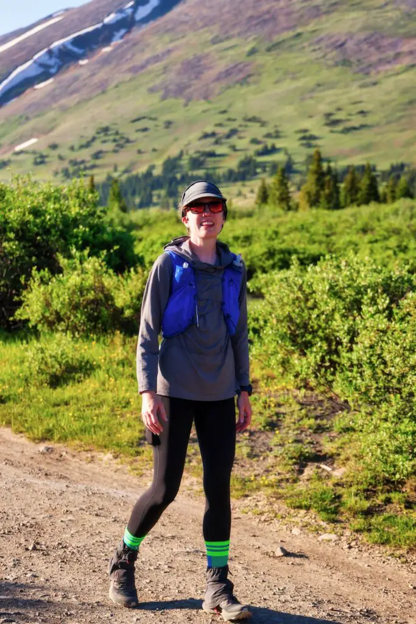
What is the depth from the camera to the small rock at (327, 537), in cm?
648.4
